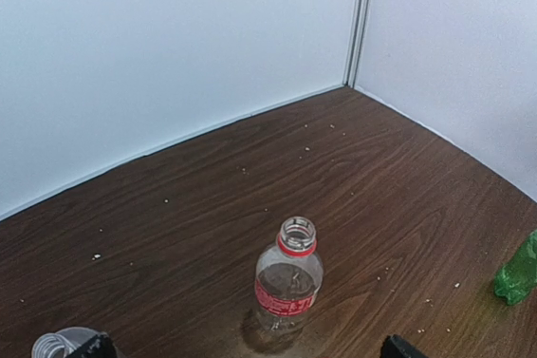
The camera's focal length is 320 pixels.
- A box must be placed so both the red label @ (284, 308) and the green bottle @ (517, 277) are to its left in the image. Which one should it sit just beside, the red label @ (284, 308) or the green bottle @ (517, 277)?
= the green bottle
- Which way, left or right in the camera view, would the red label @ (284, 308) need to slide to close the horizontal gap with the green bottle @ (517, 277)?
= right
